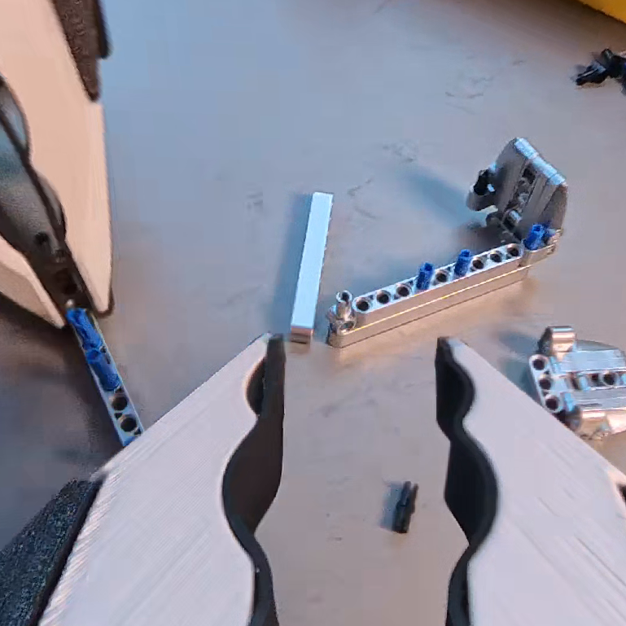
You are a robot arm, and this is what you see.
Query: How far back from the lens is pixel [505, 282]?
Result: 25 cm
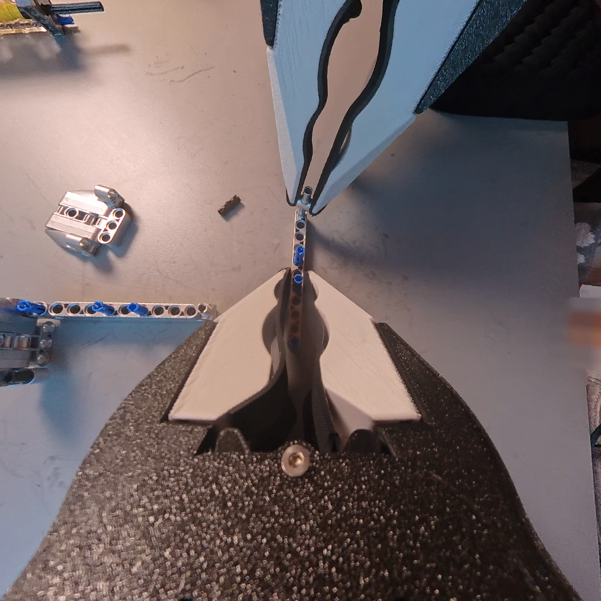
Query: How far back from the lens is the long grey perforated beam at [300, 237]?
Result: 16 cm
